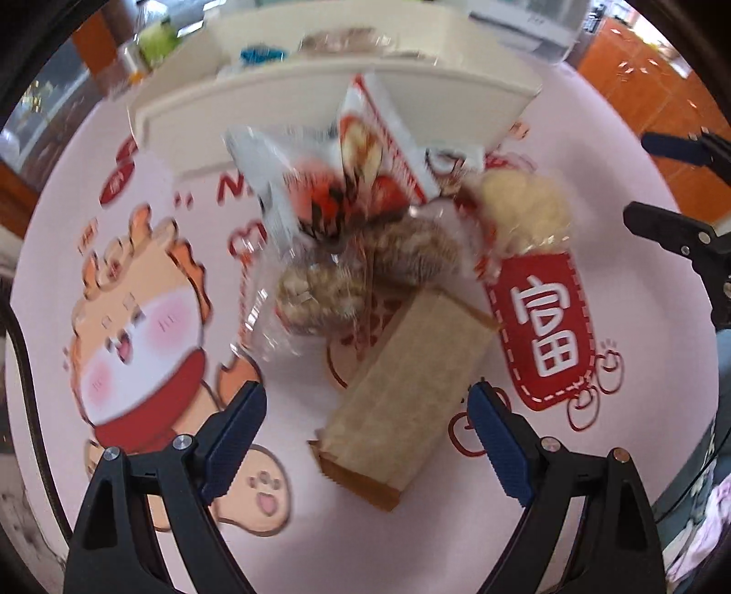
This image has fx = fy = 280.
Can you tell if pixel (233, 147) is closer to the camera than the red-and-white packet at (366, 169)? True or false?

true

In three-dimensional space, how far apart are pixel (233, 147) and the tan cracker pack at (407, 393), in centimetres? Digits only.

15.4

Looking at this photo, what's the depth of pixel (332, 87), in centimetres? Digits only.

13.1

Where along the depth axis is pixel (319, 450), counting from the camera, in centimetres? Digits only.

13.4

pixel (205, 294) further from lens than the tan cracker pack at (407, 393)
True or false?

true

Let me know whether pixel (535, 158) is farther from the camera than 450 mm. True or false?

false

